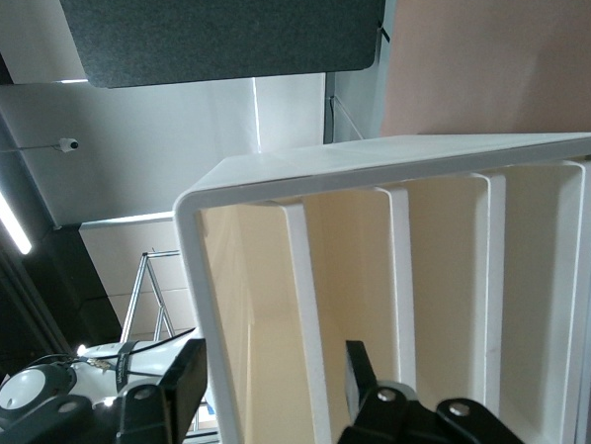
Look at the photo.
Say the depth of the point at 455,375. About 0.313 meters from the camera.
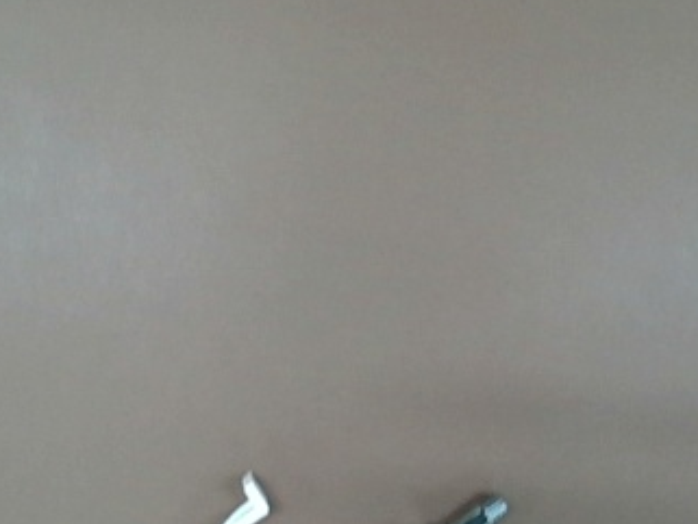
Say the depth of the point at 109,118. About 0.607 meters from the camera.
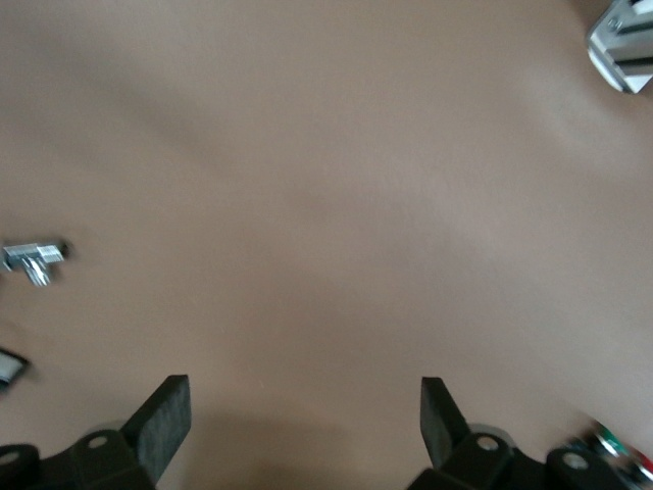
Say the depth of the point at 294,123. About 0.358 meters from the camera.
